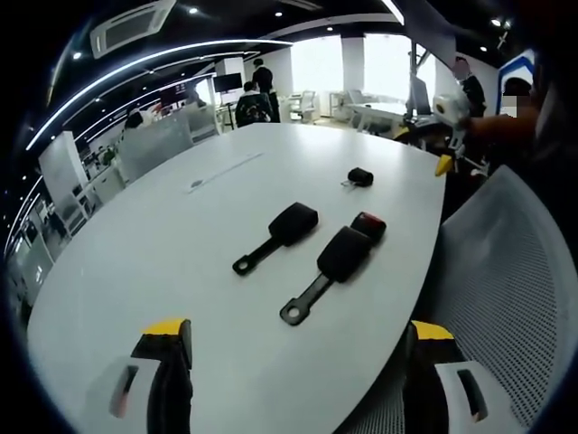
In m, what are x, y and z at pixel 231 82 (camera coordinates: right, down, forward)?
(-1.455, -3.208, 3.052)

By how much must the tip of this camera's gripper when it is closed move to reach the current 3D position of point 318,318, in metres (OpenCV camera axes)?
(0.020, 0.047, 0.096)

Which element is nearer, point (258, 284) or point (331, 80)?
point (258, 284)

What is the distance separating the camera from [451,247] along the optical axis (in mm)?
250

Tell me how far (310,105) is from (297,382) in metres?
4.936

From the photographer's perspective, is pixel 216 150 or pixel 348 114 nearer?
pixel 216 150

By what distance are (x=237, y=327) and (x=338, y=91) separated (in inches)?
193.26

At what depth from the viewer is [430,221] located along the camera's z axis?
1.033ft

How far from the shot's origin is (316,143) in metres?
0.663

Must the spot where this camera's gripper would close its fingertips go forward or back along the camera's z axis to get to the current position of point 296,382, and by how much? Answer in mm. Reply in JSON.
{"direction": "forward", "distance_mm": 42}

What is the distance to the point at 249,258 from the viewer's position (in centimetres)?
28.2

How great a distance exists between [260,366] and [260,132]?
3.245 ft

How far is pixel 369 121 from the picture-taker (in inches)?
74.20

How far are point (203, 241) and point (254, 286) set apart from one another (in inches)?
5.79

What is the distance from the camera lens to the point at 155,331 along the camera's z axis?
6.9cm

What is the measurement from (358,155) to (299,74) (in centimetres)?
498.5

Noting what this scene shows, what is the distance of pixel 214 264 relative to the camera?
0.285m

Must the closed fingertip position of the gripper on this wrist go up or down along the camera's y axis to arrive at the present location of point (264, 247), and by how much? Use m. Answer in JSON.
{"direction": "up", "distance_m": 0.032}

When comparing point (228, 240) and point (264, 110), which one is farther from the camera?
point (264, 110)

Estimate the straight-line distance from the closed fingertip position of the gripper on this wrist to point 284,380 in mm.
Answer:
112

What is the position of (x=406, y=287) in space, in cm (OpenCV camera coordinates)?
(14.9, 7.8, 22.6)

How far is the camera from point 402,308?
0.205 m

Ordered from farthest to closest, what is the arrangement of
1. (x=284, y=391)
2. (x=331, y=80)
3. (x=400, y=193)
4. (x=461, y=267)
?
(x=331, y=80) > (x=400, y=193) > (x=461, y=267) > (x=284, y=391)

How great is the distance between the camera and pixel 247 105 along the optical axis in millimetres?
2638

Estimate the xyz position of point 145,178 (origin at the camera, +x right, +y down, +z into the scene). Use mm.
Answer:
(-739, -251, 682)

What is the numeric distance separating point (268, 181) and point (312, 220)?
0.212 metres

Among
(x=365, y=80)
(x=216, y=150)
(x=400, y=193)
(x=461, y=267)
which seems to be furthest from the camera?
(x=365, y=80)
